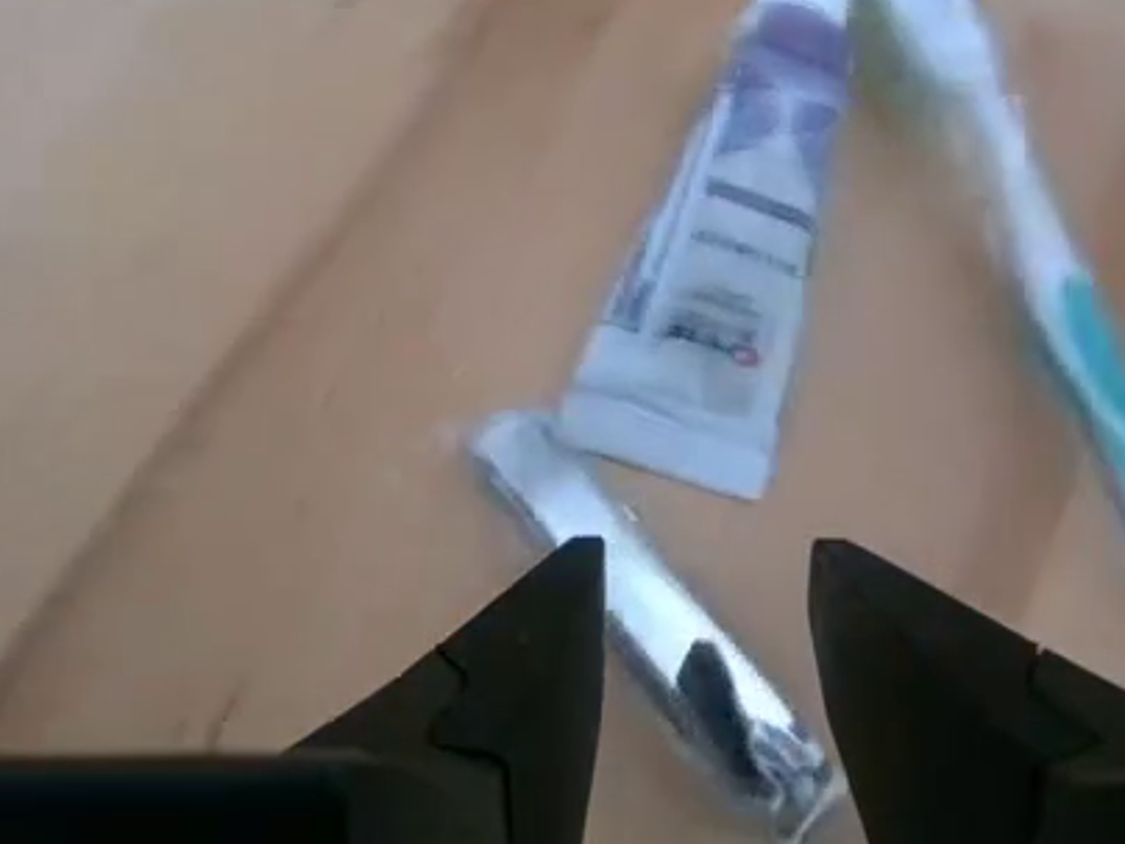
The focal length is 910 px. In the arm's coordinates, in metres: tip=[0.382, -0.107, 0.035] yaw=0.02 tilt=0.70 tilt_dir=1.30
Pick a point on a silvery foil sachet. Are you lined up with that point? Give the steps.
Silvery foil sachet: pixel (639, 628)
Where the gripper would land if lowered vertically: (650, 615)
Gap right in the image: about -0.002 m
Gap up in the image: about -0.002 m
Image right, in the arm's axes = (cos(yaw), sin(yaw)) = (cos(0.02), sin(0.02)) = (1.000, 0.020)
Image up, in the arm's axes = (-sin(yaw), cos(yaw)) = (-0.020, 1.000)
Move = gap right * image right + gap up * image up = -0.002 * (1.000, 0.020) + (-0.002) * (-0.020, 1.000) = (-0.002, -0.002) m
Target = tip + move = (0.382, -0.107) + (-0.002, -0.002) = (0.380, -0.109) m
Length of the move = sqrt((-0.002)^2 + (-0.002)^2) = 0.003 m
Lined up (within 0.02 m)? 0.003 < 0.02, so yes
